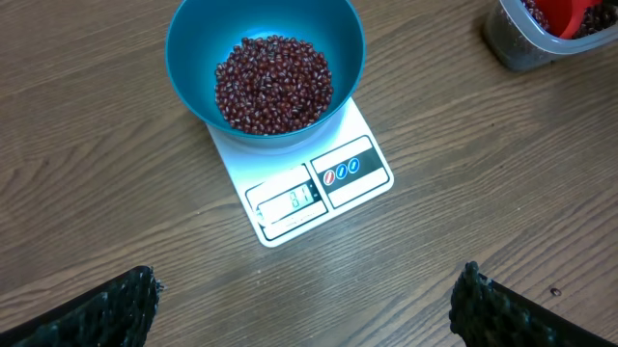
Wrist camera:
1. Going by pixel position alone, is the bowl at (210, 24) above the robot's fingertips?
Yes.
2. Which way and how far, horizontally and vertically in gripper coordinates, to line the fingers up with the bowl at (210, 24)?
Left: 3.7 inches; up: 2.8 inches.
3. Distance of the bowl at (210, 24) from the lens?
11.7 inches.
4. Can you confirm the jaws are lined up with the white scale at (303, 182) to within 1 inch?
No.
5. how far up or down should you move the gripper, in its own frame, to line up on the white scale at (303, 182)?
Down: 3.0 inches.
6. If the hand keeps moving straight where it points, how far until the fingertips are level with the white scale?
8.3 inches.
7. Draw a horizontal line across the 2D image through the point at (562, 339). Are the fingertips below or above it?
Above.
